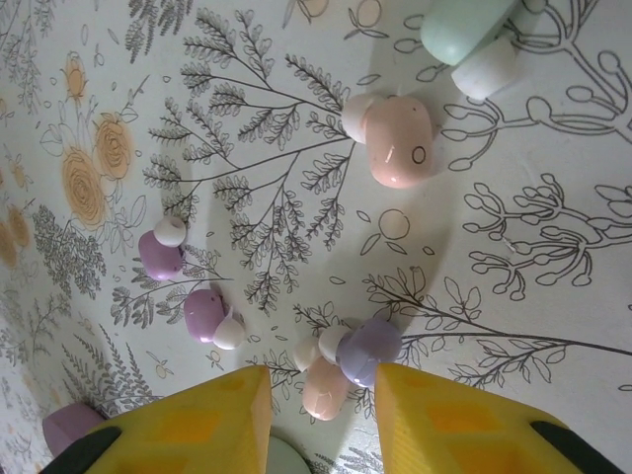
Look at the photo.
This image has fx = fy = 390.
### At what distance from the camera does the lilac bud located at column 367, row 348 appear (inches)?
4.3 inches.

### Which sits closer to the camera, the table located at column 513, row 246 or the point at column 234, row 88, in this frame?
The table located at column 513, row 246.

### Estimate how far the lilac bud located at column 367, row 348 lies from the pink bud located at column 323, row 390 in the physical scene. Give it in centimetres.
2.6 centimetres.

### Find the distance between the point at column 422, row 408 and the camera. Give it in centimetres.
6.9 centimetres.

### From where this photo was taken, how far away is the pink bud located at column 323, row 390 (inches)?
4.8 inches.

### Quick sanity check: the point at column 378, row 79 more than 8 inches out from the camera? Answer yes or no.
No.

